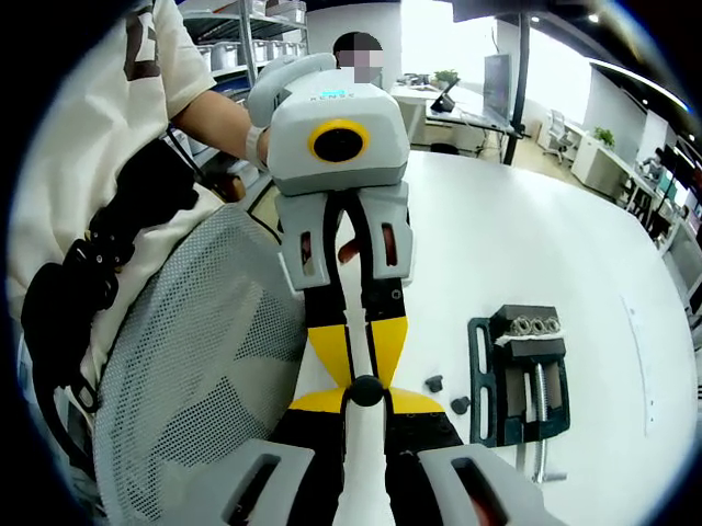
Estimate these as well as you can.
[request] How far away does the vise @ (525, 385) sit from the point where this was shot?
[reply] 7.7 in
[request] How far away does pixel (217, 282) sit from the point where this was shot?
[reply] 8.0 in
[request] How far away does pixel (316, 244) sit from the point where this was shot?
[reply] 5.1 in
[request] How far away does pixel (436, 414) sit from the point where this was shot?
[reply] 3.1 in
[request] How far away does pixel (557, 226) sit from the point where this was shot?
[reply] 14.3 in
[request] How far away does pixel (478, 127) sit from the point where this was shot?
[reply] 20.1 in
